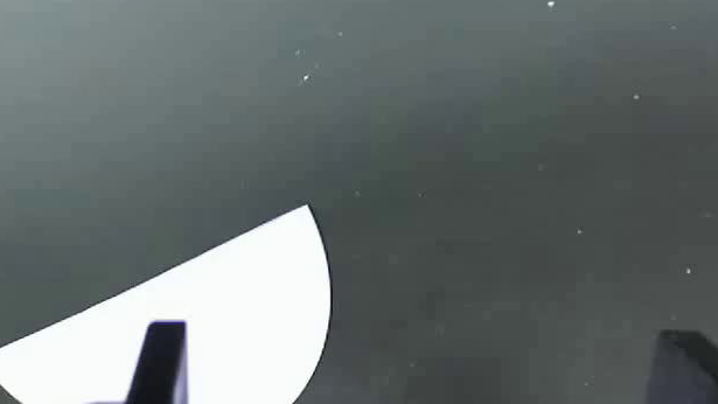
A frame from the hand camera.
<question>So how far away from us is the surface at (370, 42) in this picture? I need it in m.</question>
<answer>0.438 m</answer>
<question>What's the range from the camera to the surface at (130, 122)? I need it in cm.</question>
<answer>47.2 cm</answer>
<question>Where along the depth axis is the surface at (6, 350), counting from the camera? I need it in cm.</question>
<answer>54.3 cm</answer>
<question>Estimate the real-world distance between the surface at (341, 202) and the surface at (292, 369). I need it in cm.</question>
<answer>11.4 cm</answer>
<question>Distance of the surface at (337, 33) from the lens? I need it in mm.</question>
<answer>439 mm</answer>
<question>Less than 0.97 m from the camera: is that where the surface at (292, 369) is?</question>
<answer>yes</answer>
